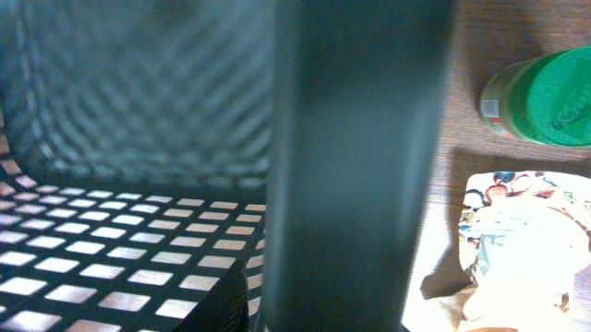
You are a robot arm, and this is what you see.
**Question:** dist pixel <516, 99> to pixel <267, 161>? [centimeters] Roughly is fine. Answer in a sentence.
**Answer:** The distance is about 21 centimetres.

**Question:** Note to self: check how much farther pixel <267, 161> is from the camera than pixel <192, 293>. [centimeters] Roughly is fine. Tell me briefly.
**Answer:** Around 12 centimetres, I think.

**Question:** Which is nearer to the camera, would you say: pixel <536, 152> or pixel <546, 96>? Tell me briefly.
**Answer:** Going with pixel <546, 96>.

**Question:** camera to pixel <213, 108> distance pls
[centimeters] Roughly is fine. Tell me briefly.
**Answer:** Roughly 31 centimetres.

